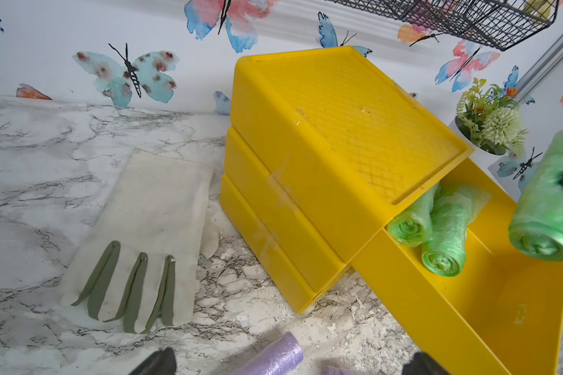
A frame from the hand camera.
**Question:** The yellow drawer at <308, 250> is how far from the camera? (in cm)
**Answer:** 27.6 centimetres

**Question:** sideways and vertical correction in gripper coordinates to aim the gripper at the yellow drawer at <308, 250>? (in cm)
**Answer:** 2.2 centimetres to the right, 6.9 centimetres down

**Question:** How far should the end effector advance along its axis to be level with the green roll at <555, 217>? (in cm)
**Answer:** 9.0 centimetres

